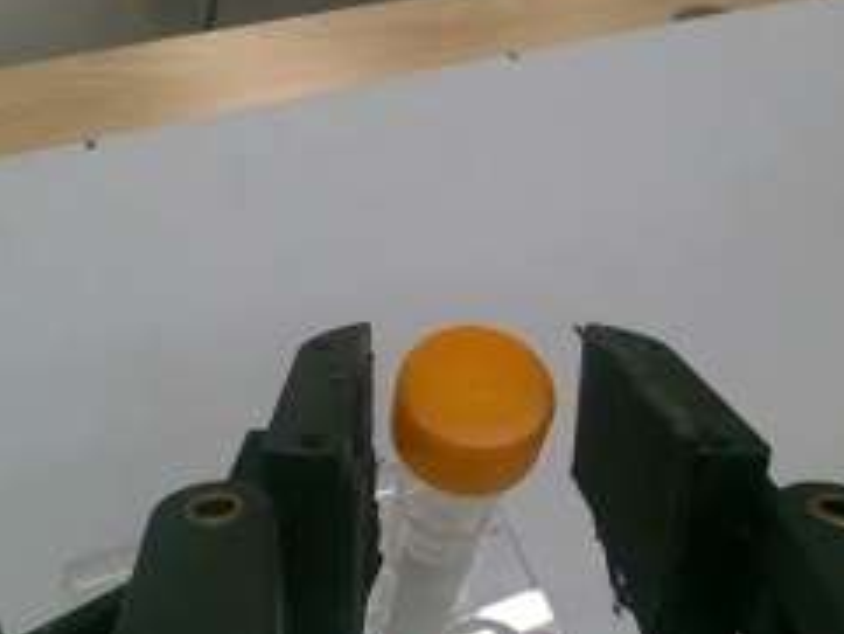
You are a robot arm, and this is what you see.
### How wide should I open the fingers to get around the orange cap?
0.7 inches

